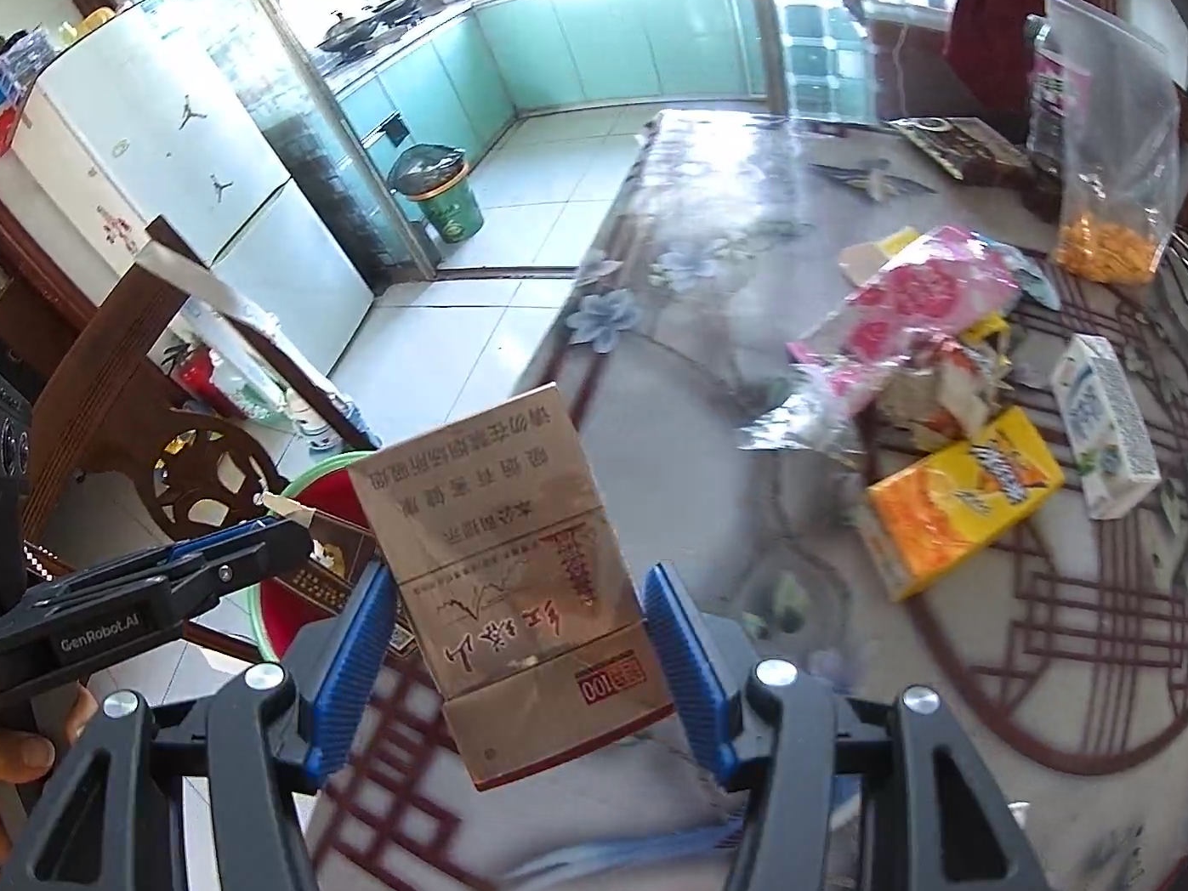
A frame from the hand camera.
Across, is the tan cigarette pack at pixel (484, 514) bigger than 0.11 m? no
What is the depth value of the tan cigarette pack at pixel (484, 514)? approx. 0.120 m
